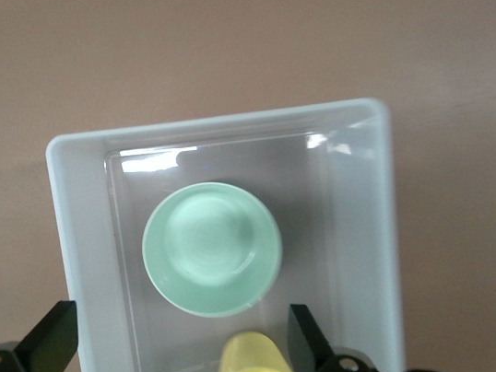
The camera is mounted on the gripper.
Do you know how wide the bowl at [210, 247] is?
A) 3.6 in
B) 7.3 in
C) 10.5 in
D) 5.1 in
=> D
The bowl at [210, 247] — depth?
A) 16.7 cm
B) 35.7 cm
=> B
